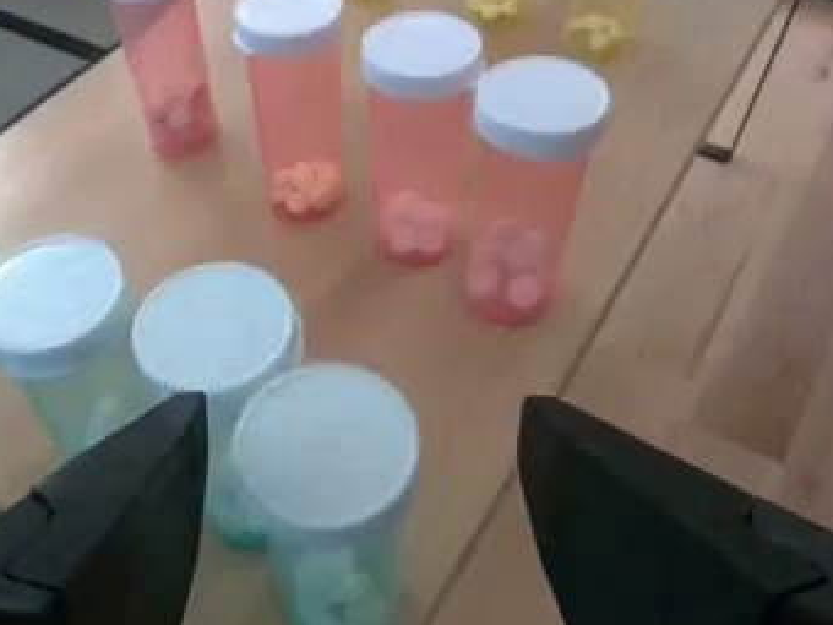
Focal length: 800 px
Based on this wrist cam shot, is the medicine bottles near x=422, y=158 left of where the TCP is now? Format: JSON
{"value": false}

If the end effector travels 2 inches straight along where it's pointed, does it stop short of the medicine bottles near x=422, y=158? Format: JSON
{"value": true}

